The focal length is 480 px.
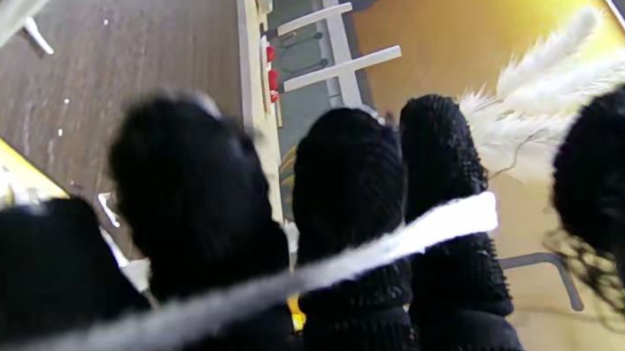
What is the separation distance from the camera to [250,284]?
7.0cm

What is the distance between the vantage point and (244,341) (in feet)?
0.224

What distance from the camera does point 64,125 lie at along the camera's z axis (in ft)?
0.984

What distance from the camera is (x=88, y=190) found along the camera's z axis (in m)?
0.309

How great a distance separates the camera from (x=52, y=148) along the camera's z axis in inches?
11.10

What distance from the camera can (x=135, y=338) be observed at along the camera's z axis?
0.064m

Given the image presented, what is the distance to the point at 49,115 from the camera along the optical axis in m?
0.289
